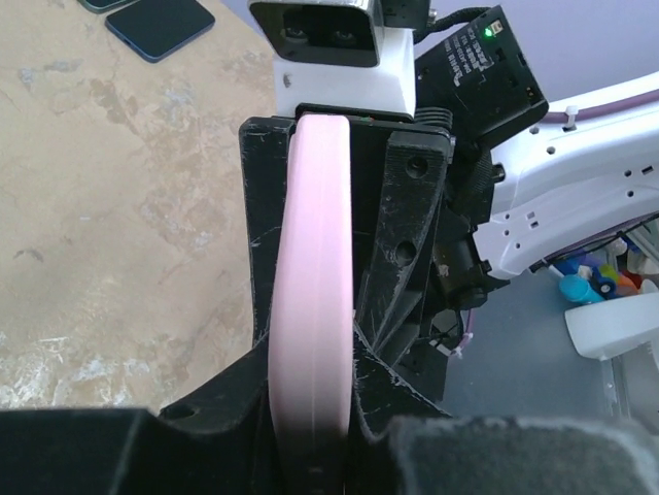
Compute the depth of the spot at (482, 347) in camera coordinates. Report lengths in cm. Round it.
Roughly 65 centimeters.
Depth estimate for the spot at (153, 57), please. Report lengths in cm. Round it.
The depth is 53 centimeters.
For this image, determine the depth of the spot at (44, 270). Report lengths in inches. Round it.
The depth is 15 inches.
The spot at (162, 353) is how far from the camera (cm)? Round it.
About 40 centimeters.
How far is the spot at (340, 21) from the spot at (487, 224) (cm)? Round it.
Around 37 centimeters.
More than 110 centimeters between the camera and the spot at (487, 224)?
no
